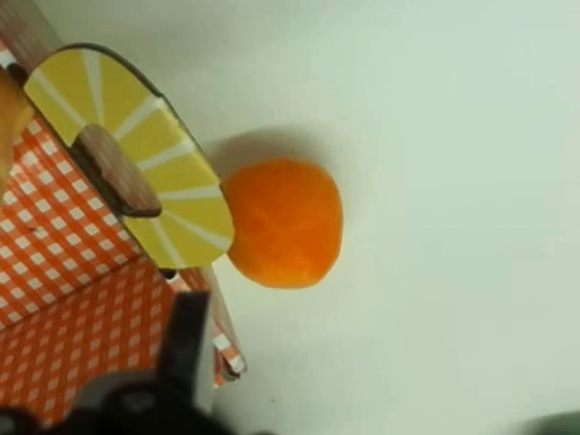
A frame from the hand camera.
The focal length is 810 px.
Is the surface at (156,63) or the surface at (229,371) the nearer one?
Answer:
the surface at (229,371)
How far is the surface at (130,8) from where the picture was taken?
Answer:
13 in
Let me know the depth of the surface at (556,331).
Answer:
16 in
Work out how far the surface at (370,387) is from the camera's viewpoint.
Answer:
16 in
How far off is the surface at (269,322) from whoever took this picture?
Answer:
16 in
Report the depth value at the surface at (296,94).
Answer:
13 in
